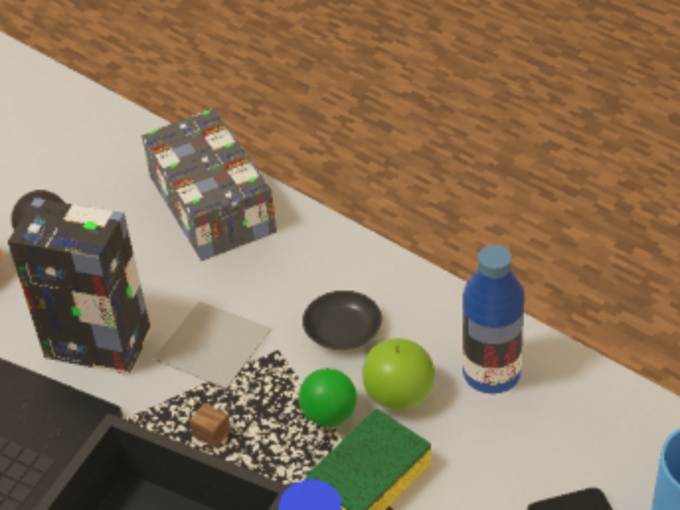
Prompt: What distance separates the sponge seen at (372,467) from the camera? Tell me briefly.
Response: It's 1.28 metres away.

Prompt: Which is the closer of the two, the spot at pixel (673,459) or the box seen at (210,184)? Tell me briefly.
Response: The spot at pixel (673,459), by the look of it.

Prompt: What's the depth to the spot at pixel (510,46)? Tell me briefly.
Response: Approximately 2.76 metres.

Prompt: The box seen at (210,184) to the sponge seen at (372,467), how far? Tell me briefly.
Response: The distance is about 0.40 metres.

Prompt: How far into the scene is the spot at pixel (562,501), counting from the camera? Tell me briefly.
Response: 1.27 metres, roughly.

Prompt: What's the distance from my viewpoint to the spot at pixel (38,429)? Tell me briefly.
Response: Roughly 1.36 metres from the viewpoint.

